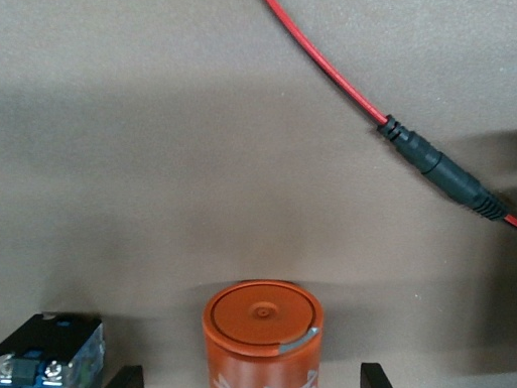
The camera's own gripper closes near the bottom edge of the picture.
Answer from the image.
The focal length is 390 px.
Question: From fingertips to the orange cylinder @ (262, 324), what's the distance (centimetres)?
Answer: 3.5 cm

